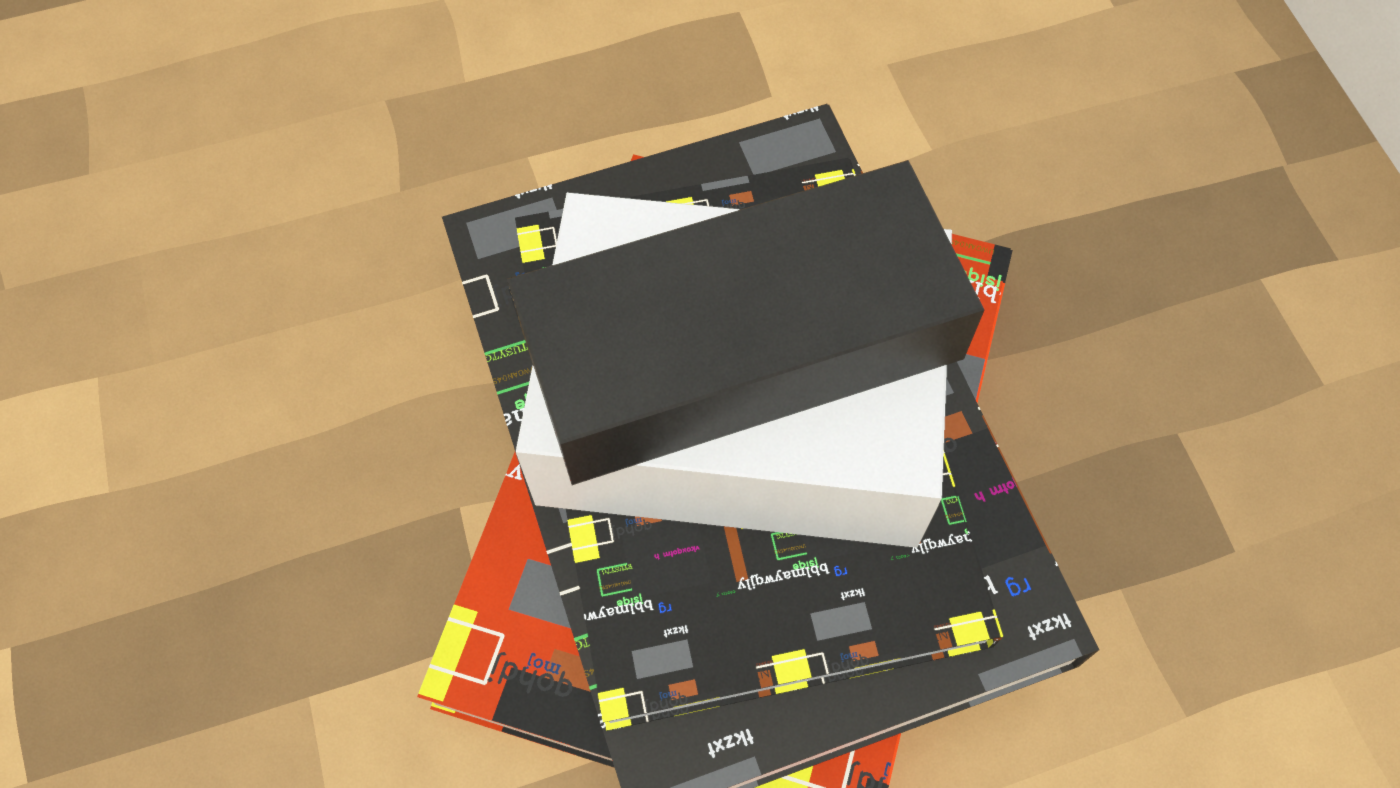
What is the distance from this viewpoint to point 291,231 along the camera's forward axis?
548 millimetres

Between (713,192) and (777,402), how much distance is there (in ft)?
0.445

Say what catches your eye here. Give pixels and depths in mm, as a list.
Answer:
- box (743, 319): 358 mm

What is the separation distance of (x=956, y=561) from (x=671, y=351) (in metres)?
0.131

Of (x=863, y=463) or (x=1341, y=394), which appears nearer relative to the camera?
(x=863, y=463)

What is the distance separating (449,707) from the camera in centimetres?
45.3

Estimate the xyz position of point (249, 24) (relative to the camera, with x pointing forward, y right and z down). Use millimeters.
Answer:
(598, -219, -180)

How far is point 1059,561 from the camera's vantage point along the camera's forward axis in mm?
481

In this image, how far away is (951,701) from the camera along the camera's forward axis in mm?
409

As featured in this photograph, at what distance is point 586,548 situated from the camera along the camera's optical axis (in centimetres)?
41.5

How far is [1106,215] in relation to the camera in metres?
0.549

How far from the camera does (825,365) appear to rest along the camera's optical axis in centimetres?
35.6

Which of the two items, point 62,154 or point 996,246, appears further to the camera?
point 62,154

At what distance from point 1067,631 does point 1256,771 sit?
10.0 cm

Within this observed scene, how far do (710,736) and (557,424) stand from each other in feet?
0.419

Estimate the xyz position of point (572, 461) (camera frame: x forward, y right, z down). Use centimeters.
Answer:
(35.6, -3.7, 2.0)

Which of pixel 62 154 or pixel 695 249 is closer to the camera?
pixel 695 249

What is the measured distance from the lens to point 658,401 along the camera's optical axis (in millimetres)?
347
